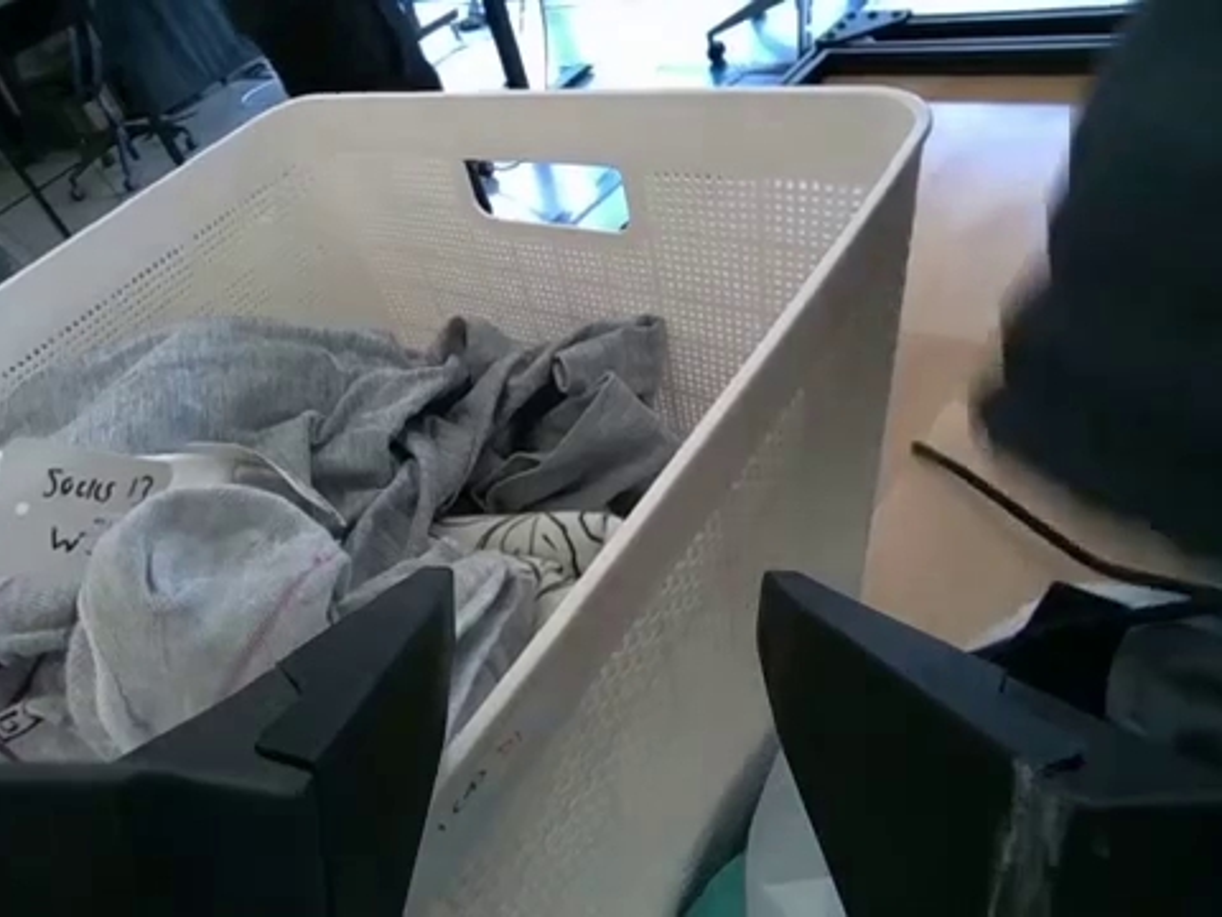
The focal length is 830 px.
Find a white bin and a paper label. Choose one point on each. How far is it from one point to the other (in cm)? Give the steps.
White bin: pixel (322, 225), depth ~ 39.7 cm
Paper label: pixel (67, 487), depth ~ 21.3 cm
Gap in the image plane ~ 12.4 cm
Depth gap = 39.7 - 21.3 = 18.4 cm
Distance = sqrt(gap in the image plane**2 + depth gap**2) = sqrt(12.4**2 + 18.4**2) = 22.2 cm
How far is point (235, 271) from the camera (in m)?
0.378
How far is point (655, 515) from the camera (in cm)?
14.4
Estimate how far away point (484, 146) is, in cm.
31.4
